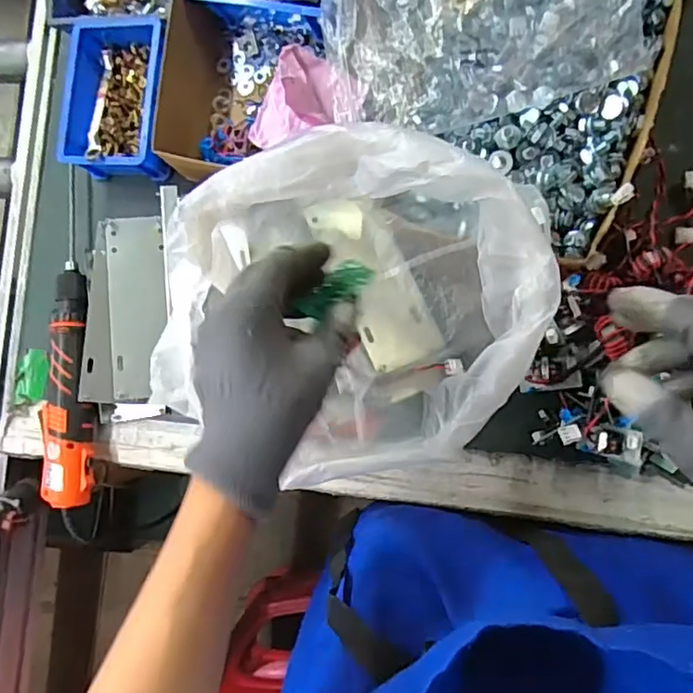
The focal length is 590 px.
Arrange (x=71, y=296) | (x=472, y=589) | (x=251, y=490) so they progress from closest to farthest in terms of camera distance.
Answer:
1. (x=251, y=490)
2. (x=472, y=589)
3. (x=71, y=296)

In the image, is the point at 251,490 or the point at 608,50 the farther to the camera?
the point at 608,50

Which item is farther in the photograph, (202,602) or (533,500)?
(533,500)

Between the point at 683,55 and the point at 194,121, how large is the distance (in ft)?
1.46

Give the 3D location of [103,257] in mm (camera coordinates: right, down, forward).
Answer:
(-243, -89, 589)

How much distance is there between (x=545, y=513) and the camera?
506 millimetres

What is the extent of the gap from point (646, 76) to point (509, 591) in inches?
16.14

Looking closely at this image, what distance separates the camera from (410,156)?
383mm

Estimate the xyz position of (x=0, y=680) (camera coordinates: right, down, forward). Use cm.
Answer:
(-39.0, 37.7, 66.5)

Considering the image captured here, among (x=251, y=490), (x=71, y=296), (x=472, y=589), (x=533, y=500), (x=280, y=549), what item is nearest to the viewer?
(x=251, y=490)

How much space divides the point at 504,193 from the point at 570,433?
0.20 m

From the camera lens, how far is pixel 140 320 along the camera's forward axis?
597 millimetres

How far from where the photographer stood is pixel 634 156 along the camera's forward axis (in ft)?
1.51

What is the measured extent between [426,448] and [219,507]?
0.695 feet

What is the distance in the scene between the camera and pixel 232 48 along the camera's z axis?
1.953ft

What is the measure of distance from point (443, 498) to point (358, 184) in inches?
11.18

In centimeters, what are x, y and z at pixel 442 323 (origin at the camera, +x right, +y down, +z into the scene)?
(8.1, -1.9, 49.3)

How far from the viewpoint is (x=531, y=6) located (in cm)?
48.0

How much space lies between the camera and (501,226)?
41.6cm

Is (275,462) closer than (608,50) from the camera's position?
Yes

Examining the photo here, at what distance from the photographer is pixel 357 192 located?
1.340 feet

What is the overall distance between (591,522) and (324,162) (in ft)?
1.20

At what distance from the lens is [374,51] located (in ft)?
1.55
